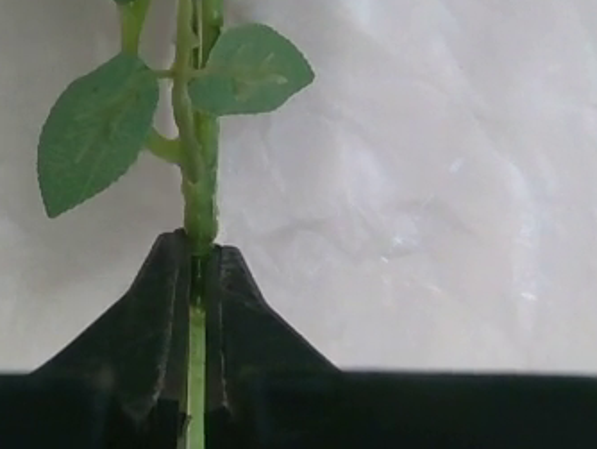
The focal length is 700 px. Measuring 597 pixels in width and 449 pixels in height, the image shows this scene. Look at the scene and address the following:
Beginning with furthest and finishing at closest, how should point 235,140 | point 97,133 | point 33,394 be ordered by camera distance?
point 235,140 > point 97,133 > point 33,394

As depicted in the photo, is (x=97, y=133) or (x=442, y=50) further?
(x=442, y=50)

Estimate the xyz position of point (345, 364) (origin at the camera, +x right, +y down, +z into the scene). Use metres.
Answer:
(0.012, 0.037, 0.193)

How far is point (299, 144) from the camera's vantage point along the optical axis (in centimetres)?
16.4

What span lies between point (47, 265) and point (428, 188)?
9.4cm

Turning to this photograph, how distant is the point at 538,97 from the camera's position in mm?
177

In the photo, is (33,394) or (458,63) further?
(458,63)

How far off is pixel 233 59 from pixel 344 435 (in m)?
0.094

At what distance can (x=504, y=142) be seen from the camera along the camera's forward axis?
0.179 meters

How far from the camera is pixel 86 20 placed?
0.453ft

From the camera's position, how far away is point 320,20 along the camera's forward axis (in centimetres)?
15.3

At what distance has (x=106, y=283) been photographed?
0.163 meters

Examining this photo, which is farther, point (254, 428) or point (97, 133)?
point (97, 133)

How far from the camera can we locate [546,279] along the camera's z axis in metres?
0.200

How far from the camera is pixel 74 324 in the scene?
0.165 m

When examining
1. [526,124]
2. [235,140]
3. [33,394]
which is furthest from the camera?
[526,124]

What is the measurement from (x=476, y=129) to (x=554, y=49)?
26 mm

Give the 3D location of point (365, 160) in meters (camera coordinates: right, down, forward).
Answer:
(0.016, -0.016, 0.170)

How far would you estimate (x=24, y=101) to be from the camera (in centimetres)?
14.1

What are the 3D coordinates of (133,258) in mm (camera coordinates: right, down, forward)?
(-39, 8, 163)

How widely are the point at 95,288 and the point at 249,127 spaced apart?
0.053 meters

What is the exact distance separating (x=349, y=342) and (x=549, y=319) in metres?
0.058
